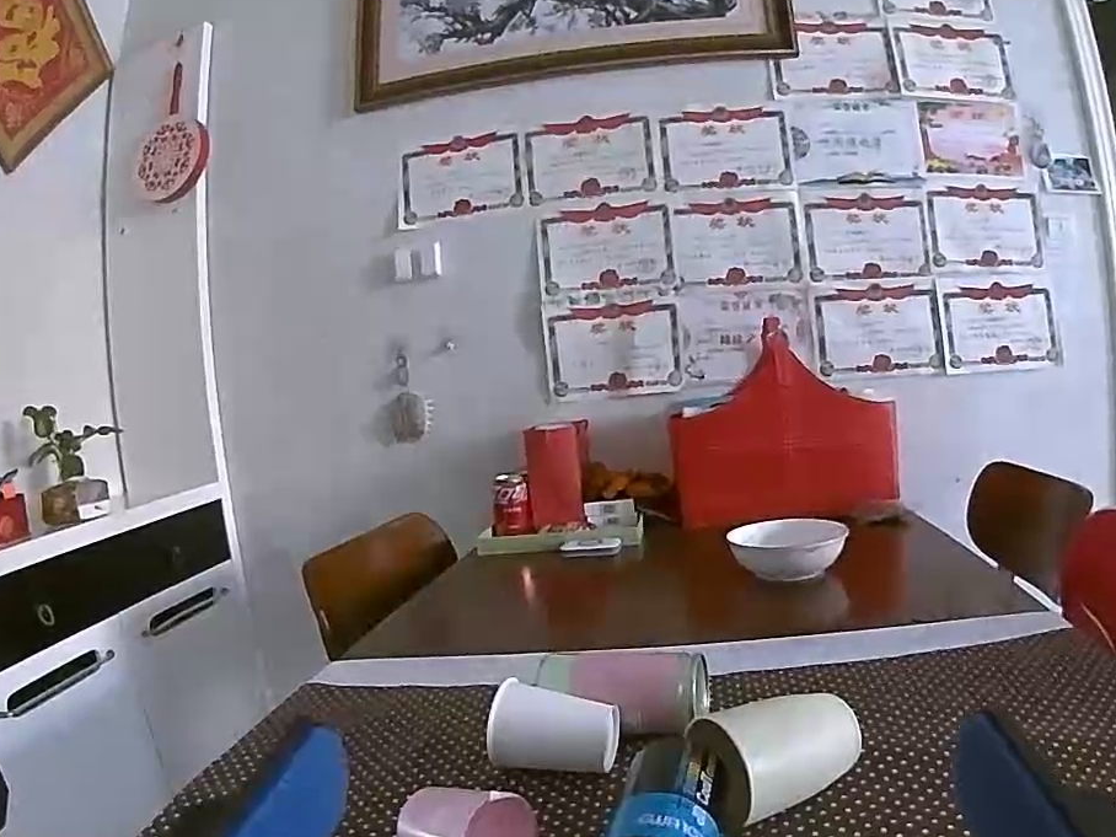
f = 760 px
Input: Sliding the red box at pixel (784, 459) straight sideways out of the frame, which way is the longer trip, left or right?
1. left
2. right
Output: 1.
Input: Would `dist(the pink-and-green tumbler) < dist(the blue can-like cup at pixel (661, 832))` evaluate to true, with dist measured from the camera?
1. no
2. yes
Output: 1.
